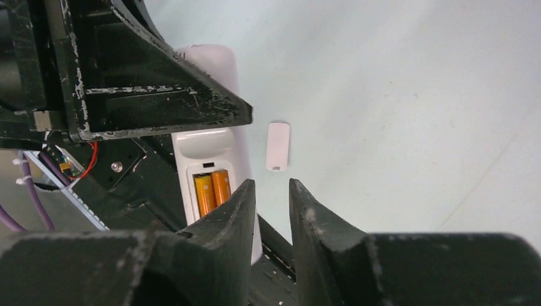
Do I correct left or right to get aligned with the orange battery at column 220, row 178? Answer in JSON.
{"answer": "left"}

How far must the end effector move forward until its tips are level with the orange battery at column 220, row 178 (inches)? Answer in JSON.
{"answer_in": 0.3}

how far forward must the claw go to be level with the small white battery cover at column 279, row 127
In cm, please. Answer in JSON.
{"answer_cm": 16.8}

